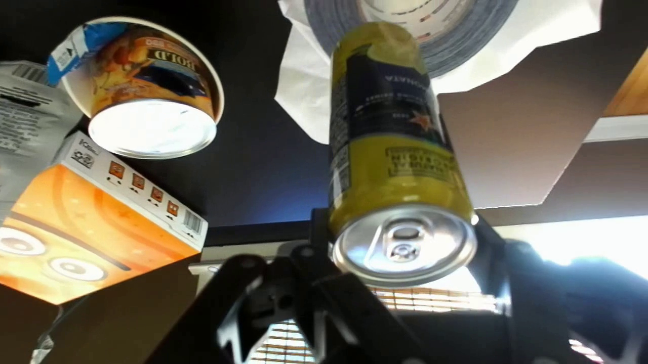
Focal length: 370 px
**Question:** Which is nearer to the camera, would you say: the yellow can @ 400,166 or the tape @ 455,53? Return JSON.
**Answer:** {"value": "yellow can"}

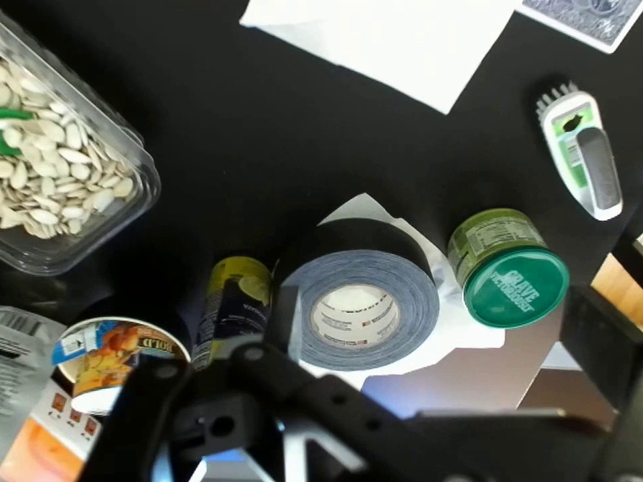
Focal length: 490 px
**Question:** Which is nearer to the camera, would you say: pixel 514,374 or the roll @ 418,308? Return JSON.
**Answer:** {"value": "roll @ 418,308"}

